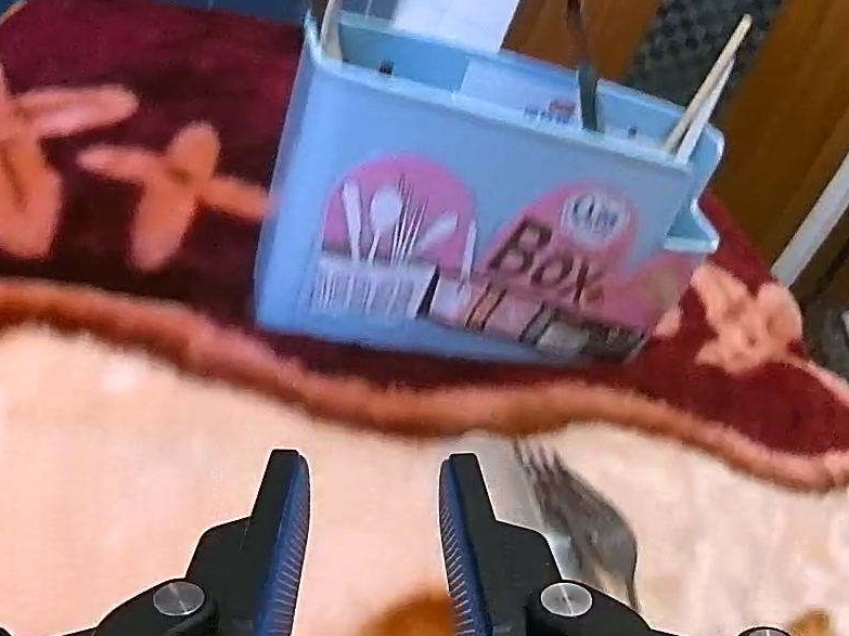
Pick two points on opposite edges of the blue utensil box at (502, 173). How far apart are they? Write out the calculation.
True size ≈ 12.6 cm
Edge pixels: (464, 356), (527, 58)
Apparent size = √((527 - 464)² + (356 - 58)²) = 305 px
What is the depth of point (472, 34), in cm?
157.1
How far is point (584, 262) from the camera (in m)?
0.252
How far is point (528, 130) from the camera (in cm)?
20.6
